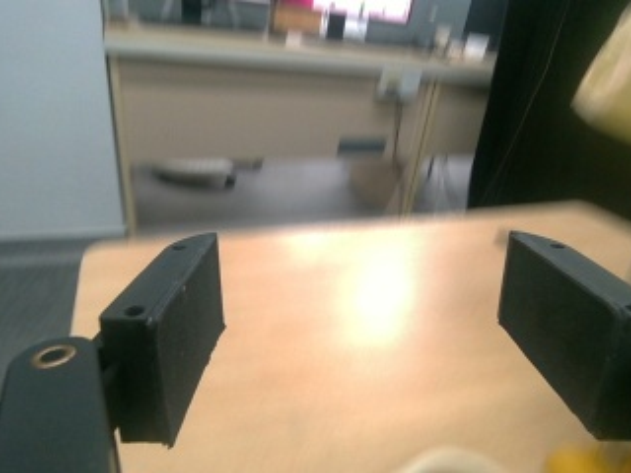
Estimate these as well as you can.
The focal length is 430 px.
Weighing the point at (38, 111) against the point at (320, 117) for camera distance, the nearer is the point at (38, 111).
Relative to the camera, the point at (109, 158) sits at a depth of 1.4 meters.
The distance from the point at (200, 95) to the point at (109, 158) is 0.4 meters.
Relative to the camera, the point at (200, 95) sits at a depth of 1.4 meters.
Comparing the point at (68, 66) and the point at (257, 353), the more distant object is the point at (68, 66).
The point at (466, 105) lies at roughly 1.7 meters from the camera.
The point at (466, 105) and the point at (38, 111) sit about 1.5 meters from each other.
